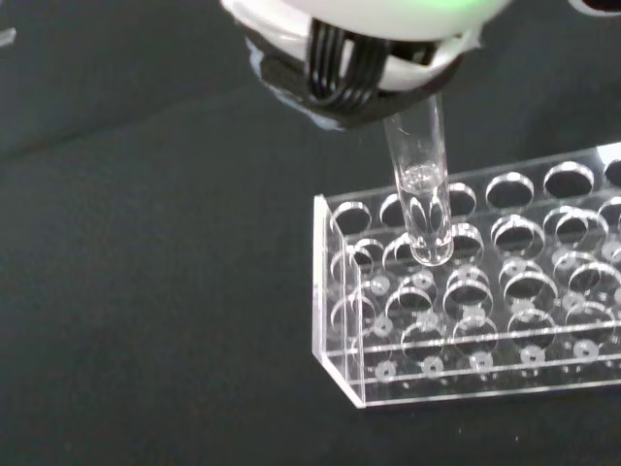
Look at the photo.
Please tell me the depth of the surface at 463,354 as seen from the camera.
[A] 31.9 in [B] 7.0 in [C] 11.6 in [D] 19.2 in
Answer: C
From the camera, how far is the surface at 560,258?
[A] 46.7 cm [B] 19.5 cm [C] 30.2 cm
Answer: C
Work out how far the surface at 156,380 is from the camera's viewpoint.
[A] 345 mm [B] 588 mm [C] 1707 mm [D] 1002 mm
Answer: A
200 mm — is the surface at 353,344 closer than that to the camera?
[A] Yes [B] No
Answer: B
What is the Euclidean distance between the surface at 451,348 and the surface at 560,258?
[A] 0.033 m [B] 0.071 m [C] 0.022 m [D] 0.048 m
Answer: B
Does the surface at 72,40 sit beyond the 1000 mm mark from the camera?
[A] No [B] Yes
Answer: A
